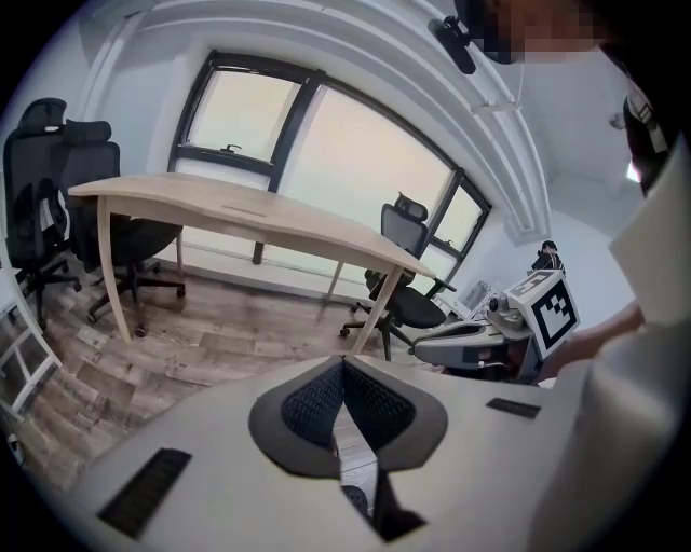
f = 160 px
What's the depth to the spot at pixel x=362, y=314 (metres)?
1.47 meters
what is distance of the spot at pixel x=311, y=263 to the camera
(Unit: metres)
1.61 meters
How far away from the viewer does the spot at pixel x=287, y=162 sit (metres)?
1.10 meters
